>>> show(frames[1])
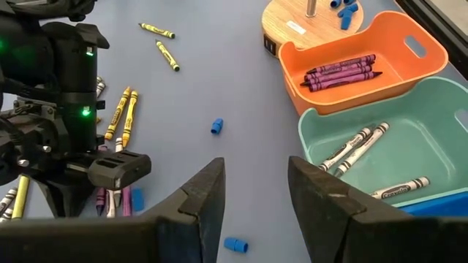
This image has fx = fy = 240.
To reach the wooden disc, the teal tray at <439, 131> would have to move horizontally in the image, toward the left.
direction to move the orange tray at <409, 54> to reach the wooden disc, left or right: left
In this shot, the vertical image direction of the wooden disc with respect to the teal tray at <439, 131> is up.
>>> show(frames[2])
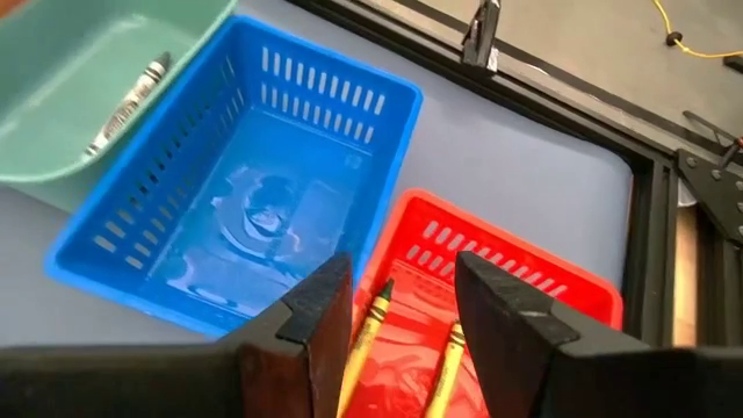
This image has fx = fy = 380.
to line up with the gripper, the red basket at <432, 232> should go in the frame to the left.
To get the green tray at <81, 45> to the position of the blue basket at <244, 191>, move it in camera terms 106 millimetres to the right, 91 millimetres down and 14 millimetres back.
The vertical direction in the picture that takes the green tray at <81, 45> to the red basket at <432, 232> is down.
